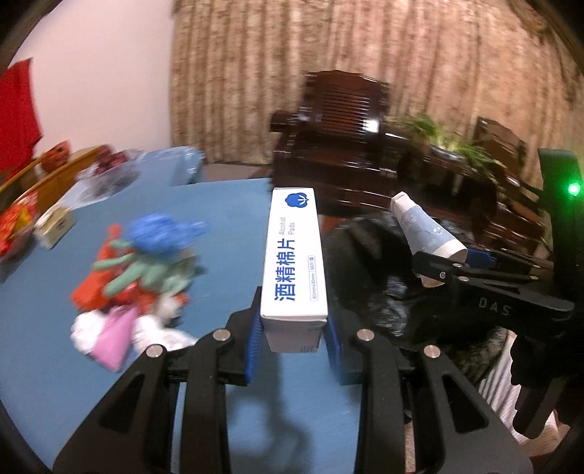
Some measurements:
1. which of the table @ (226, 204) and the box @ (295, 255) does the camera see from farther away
table
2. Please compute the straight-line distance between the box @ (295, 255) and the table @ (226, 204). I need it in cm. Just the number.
40
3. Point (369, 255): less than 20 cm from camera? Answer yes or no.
no
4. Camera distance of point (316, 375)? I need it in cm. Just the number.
20
